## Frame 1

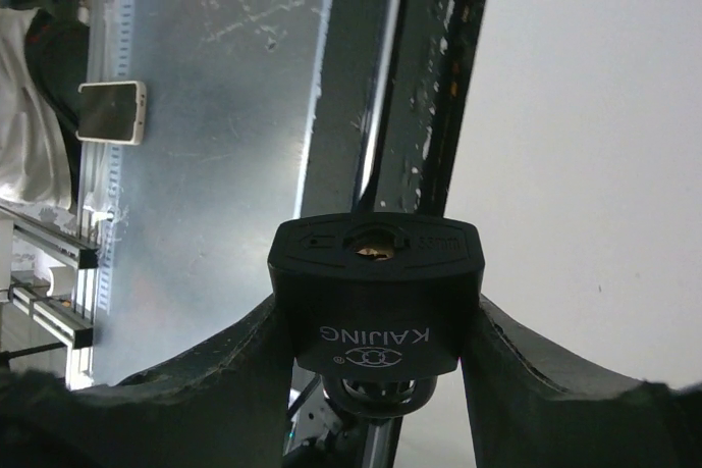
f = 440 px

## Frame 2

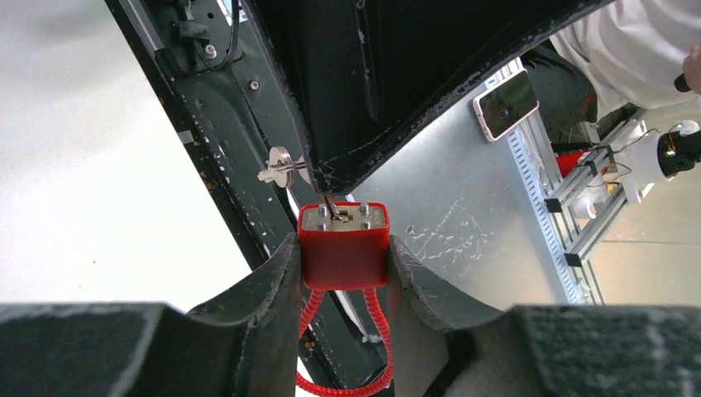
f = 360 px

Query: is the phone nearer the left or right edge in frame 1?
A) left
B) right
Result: A)
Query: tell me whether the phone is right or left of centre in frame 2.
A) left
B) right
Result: B)
